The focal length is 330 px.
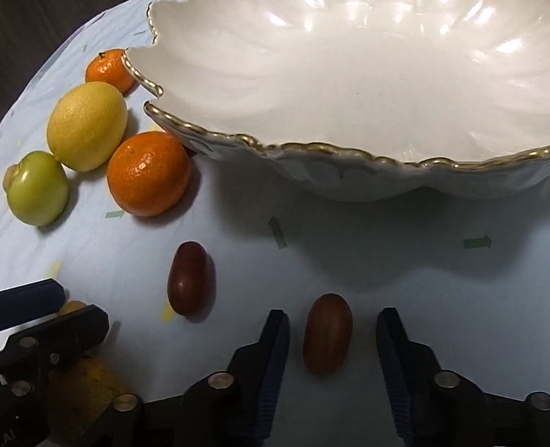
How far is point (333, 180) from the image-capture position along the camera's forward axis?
9.4 centimetres

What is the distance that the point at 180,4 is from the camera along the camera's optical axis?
0.591 ft

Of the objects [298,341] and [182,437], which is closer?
[182,437]

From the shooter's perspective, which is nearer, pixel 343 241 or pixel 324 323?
pixel 324 323

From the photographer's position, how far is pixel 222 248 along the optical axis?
154mm

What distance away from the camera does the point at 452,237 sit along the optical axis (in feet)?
0.423

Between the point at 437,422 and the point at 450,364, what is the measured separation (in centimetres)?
6.2

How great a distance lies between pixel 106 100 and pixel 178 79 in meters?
0.059

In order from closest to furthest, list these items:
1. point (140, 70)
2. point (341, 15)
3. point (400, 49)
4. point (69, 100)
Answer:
point (140, 70)
point (69, 100)
point (400, 49)
point (341, 15)

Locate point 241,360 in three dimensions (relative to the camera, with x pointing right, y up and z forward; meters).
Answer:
(-0.010, -0.038, 0.087)

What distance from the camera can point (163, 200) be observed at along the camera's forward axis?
0.157m

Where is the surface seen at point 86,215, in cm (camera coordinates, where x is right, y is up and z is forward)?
(-12.2, 0.6, 18.6)

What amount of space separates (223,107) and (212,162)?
0.103ft

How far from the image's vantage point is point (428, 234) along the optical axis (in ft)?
0.434

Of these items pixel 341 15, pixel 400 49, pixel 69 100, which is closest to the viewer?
pixel 69 100

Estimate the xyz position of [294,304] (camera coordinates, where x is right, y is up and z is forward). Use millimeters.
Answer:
(8, -34, 133)

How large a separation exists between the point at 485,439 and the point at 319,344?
0.236 feet

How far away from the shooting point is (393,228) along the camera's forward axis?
0.138 metres

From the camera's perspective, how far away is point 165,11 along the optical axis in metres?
0.171

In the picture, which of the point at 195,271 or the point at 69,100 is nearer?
the point at 195,271

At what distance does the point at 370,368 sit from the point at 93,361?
121 mm

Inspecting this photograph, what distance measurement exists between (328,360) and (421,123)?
0.126m

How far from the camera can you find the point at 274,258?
0.145 meters
